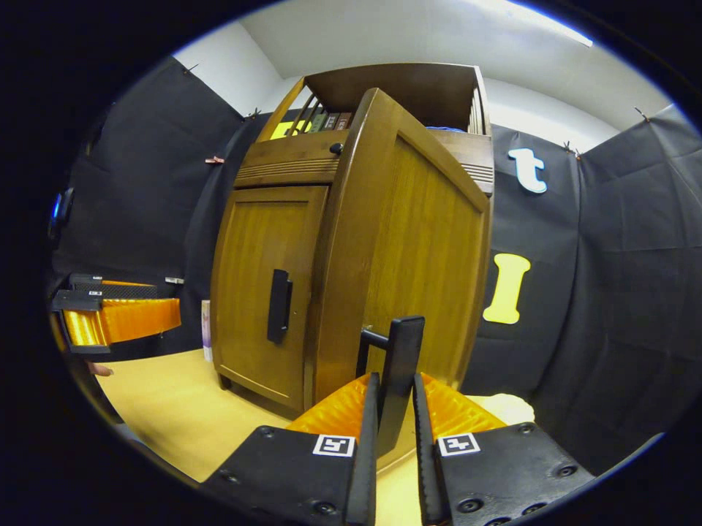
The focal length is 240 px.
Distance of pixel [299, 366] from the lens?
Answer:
405 millimetres.
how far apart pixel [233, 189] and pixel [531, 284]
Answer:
1089 millimetres.
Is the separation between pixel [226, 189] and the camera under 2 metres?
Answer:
Yes.
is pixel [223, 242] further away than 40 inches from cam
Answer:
No.
